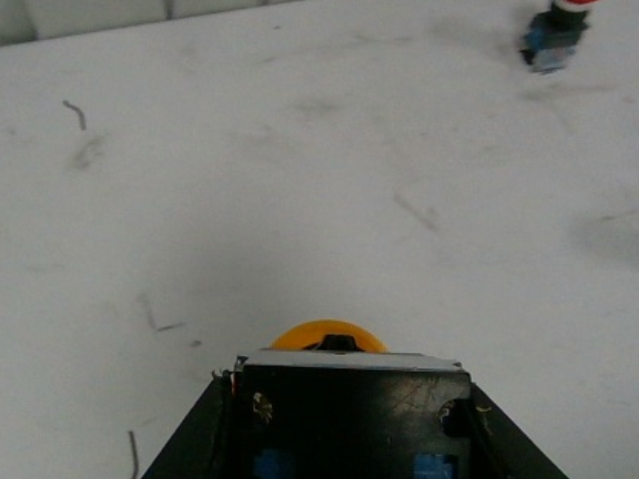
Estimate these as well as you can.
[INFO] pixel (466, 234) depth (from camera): 427 millimetres.
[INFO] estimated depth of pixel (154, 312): 374 millimetres.
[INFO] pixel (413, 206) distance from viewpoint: 436 millimetres.
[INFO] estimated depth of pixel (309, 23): 522 millimetres.
